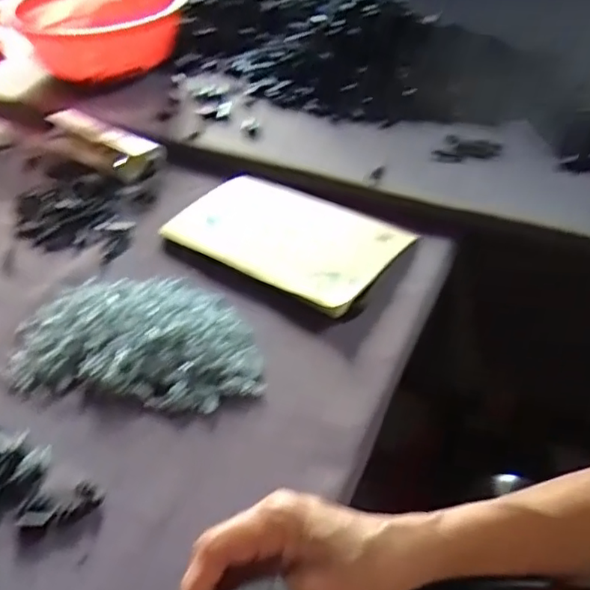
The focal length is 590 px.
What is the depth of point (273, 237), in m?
0.56
